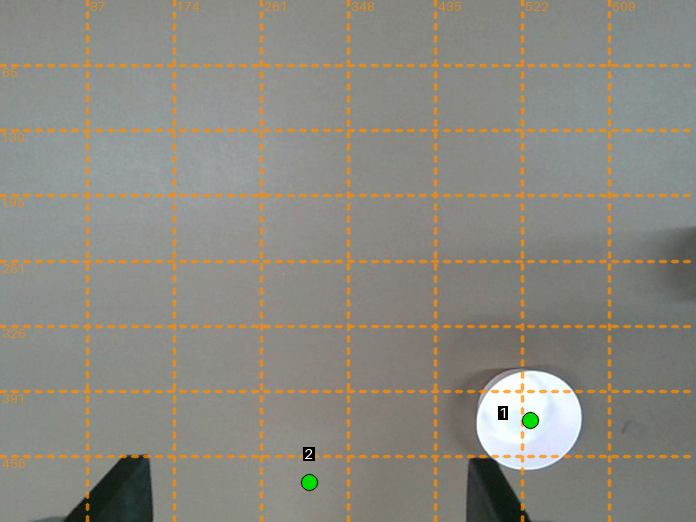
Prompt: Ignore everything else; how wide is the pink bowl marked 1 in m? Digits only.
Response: 0.123

